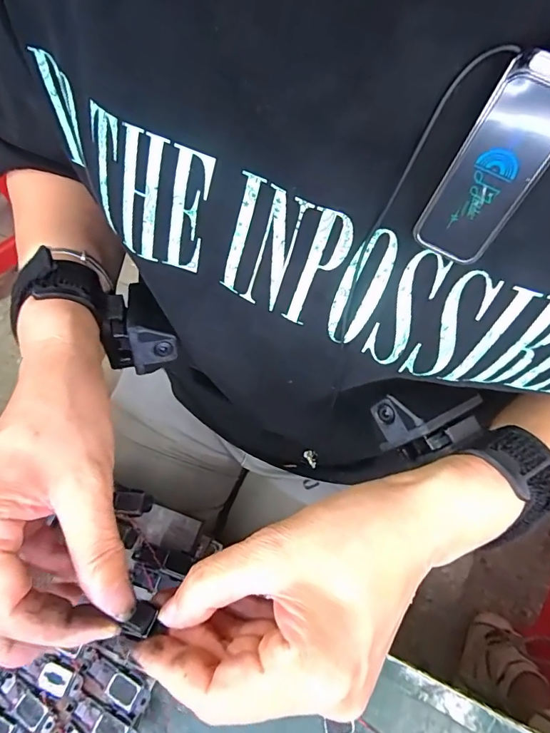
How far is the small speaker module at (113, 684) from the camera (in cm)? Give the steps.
Endpoints: (87, 668), (146, 706)
True size ≈ 3.7 cm
Apparent size = √((146 − 87)² + (706 − 668)²) = 70 px
Focal length ≈ 450 px
Depth = focal length × true size / apparent size = 450 × 3.7 / 70 = 23.8 cm
